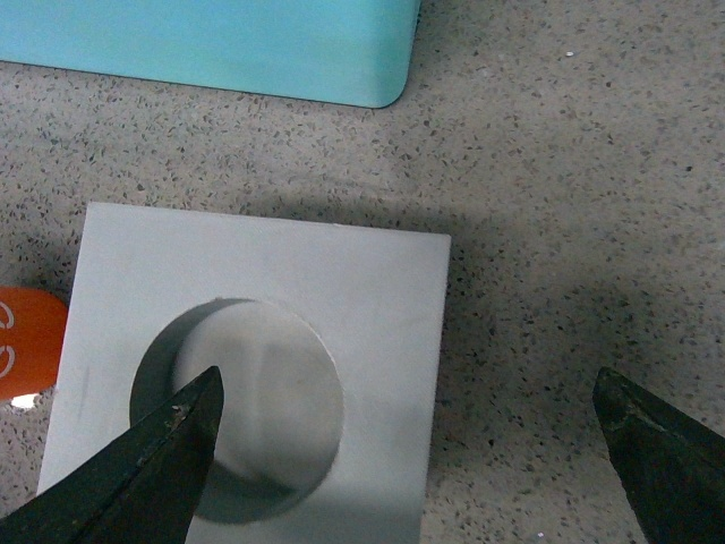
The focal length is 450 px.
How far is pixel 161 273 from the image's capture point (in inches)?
4.34

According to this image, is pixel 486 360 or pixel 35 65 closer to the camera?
pixel 486 360

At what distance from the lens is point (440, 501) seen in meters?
0.17

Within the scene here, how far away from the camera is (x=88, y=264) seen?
11.2cm

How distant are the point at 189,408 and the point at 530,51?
0.18m

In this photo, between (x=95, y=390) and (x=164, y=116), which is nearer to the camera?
(x=95, y=390)

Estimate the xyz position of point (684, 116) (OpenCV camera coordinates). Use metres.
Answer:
(0.126, -0.063, 0.174)

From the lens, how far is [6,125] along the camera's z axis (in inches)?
8.06

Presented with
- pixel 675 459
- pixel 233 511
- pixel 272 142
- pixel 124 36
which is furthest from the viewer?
pixel 272 142

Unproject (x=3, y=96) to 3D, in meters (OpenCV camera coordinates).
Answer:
(-0.166, -0.083, 0.206)

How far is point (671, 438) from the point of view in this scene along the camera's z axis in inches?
3.06

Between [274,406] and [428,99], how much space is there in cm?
13.8

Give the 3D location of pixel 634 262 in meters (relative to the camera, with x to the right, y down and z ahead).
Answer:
(0.103, -0.006, 0.171)

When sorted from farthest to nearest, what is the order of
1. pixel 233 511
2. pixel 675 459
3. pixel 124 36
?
pixel 124 36, pixel 233 511, pixel 675 459

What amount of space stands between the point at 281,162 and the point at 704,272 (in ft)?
0.56

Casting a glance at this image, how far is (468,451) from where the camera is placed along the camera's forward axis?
0.17 meters

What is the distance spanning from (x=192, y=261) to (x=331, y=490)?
0.06 m

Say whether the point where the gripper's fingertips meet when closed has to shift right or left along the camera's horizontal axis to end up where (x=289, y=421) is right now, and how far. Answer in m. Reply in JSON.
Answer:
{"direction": "left", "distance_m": 0.026}

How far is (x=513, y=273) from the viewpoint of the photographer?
0.574 feet

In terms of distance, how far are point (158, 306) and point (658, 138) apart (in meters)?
0.19

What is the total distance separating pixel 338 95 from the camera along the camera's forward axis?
17.6cm

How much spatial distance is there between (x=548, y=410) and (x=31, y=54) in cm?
25.6

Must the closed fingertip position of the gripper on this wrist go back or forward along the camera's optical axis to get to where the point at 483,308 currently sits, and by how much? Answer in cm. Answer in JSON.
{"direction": "forward", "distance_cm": 7.4}

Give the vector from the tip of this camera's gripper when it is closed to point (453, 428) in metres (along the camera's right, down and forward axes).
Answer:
(0.026, 0.035, 0.071)

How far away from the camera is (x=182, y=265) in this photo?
0.361 feet

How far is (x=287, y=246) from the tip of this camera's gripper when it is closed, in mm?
40

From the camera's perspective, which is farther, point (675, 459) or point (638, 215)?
point (638, 215)
